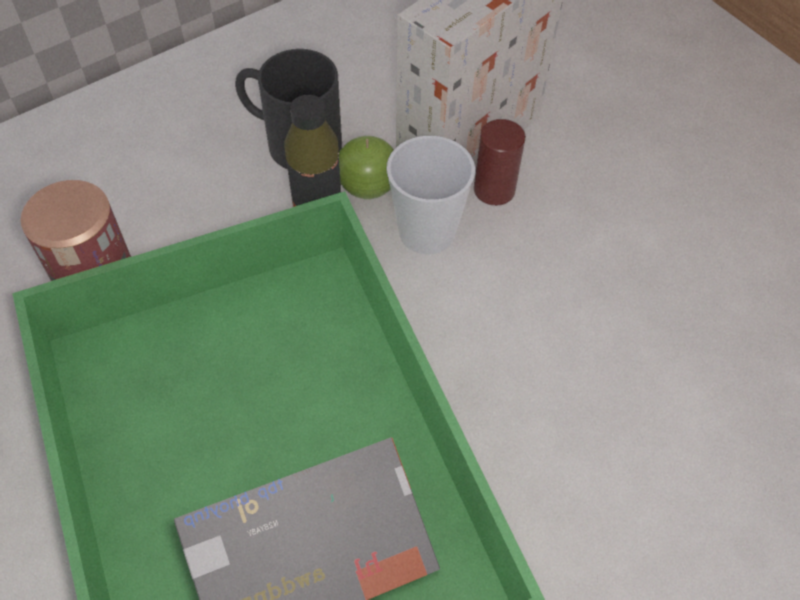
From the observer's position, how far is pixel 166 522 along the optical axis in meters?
0.720

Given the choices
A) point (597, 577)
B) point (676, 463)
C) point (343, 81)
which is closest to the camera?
point (597, 577)

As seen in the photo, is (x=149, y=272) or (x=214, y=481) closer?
(x=214, y=481)

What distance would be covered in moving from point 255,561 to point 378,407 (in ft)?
0.643

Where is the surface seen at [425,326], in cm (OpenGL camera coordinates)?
(2.4, -2.5, -82.8)

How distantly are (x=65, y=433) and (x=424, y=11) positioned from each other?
1.532 feet

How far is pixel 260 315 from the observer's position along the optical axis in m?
0.829

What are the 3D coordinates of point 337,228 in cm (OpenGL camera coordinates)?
(-5.9, 6.8, -84.5)

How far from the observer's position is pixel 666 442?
0.768 metres

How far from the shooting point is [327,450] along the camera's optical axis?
0.756 meters

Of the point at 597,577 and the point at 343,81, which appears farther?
the point at 343,81

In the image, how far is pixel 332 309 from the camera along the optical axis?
833 mm

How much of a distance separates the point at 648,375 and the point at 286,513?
358mm

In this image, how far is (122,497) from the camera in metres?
0.731

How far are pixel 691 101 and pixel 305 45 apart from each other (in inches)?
17.43

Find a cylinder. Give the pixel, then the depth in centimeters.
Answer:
(499, 161), 85.1 centimeters

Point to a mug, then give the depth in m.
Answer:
(287, 85), 0.922 m

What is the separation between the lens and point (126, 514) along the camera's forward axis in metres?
0.723

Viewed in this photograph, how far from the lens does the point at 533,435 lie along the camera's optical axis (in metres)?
0.769
